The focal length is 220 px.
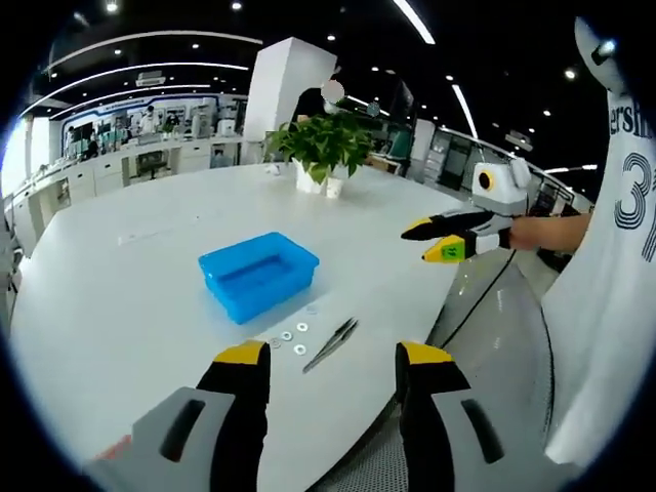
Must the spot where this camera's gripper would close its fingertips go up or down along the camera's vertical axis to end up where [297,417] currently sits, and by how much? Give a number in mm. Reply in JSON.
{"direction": "down", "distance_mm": 124}

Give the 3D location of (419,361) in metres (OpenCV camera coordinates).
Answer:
(0.040, 0.052, 0.084)

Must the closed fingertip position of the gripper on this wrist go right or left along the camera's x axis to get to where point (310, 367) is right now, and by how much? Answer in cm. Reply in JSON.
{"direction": "left", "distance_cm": 3.1}

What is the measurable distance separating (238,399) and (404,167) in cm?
204.1

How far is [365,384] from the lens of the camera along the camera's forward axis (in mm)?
227

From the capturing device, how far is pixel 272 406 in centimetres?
18.3

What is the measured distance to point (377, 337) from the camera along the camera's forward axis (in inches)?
11.72

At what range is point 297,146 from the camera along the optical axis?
27.38 inches

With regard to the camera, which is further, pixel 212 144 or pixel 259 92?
pixel 259 92

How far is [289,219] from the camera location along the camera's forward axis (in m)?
0.587

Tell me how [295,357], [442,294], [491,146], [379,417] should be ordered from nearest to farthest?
[379,417] → [295,357] → [442,294] → [491,146]

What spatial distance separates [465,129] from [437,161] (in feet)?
4.231

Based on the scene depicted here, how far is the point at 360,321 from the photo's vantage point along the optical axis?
1.057ft

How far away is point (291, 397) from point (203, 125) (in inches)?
140.08

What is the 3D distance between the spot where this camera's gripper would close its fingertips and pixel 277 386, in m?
0.152

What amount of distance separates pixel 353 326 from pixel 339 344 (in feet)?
0.140

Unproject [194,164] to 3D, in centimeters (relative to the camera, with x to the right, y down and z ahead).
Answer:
(-170.5, -103.1, 215.3)

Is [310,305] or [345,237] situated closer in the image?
[310,305]

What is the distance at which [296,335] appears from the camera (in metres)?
0.279

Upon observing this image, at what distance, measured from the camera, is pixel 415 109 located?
63.08 inches

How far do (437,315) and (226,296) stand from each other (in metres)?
0.355

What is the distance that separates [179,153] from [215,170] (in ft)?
5.908

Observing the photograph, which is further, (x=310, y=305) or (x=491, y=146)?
(x=491, y=146)

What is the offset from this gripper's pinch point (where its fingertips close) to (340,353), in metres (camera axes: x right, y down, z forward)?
(0.008, 0.082, 0.150)

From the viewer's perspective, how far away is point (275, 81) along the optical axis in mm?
2412

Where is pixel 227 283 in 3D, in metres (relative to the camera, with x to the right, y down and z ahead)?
(-0.175, 0.060, 0.329)

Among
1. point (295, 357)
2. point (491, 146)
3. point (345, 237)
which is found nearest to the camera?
point (295, 357)
